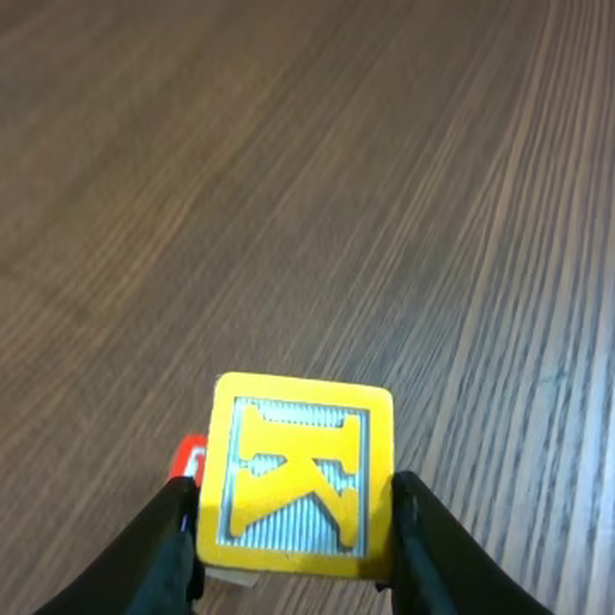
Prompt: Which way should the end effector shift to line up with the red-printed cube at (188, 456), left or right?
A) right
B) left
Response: B

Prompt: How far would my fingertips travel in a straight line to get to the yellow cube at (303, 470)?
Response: 1.2 cm.

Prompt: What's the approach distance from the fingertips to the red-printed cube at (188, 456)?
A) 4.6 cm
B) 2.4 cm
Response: A

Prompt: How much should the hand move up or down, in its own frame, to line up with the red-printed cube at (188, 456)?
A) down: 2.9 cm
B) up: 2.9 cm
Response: A

